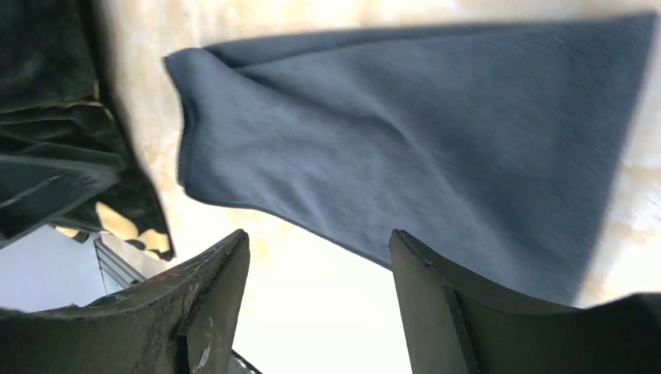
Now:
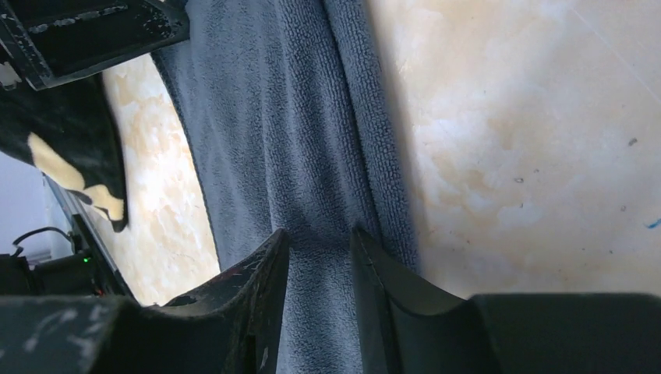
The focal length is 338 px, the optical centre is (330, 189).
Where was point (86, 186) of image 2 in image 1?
[139, 233]
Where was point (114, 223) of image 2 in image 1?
[164, 255]
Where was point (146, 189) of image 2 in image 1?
[181, 213]
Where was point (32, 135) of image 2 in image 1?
[98, 203]
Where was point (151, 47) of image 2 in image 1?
moved
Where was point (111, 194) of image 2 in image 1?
[158, 232]
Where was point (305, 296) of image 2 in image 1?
[281, 189]
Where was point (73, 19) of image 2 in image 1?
moved
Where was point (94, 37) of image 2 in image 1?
moved
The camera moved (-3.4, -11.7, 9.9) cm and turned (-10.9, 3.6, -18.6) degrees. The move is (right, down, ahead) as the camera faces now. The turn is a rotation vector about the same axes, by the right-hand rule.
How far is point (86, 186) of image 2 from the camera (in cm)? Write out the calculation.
Match in image 1: (139, 233)
Lens distortion: small
Without the rotation = (139, 233) rotated by (10.9, -3.6, 18.6) degrees = (114, 100)
Shift in y = 100 - 186 = -86 px
Pixels from centre = 100 - 189 = -89 px
Depth = (focal length * move down - pixels from centre * move ahead) / shift = (338 * (-11.7) - (-89) * 9.9) / (-86) = (-3954.6 - (-881.1)) / (-86) = -3073.5 / (-86) = 35.7 cm
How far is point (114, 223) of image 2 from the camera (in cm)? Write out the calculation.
Match in image 1: (164, 255)
Lens distortion: small
Without the rotation = (164, 255) rotated by (10.9, -3.6, 18.6) degrees = (135, 131)
Shift in y = 131 - 223 = -92 px
Pixels from centre = 131 - 189 = -58 px
Depth = (focal length * move down - pixels from centre * move ahead) / shift = (338 * (-11.7) - (-58) * 9.9) / (-92) = (-3954.6 - (-574.2)) / (-92) = -3380.4 / (-92) = 36.7 cm
